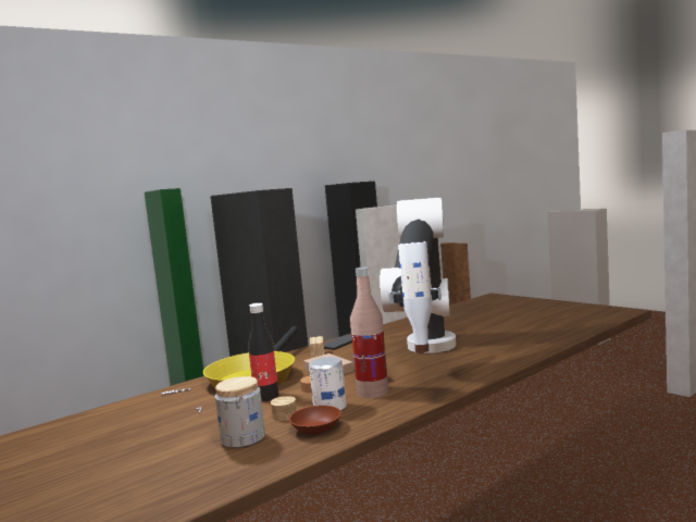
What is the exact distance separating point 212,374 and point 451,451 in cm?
168.4

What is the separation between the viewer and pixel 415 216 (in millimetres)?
1474

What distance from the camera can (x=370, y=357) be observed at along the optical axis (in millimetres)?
1282

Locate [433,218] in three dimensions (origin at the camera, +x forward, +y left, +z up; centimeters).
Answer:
(146.4, -22.6, 11.2)

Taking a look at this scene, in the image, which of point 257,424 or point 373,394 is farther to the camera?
point 373,394

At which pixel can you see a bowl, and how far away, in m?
(315, 418), 1.191 m

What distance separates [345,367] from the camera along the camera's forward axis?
1.49 metres

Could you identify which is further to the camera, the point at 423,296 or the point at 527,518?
the point at 527,518

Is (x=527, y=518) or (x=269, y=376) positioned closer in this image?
(x=269, y=376)

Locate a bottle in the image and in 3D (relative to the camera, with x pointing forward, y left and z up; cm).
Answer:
[262, 355], at (133.0, 20.1, -22.3)

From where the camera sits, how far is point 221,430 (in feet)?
3.64

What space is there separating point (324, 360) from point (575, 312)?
1057mm

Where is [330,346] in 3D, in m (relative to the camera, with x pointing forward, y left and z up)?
(1.743, 0.055, -0.267)

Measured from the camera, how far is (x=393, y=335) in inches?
72.03

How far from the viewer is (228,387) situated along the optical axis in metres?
1.10

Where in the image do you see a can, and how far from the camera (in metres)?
[327,382], 1.213 metres

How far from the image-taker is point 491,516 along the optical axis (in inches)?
87.43

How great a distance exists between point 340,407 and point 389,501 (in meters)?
1.39

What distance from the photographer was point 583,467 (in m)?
2.51

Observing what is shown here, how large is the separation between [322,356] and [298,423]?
0.42m
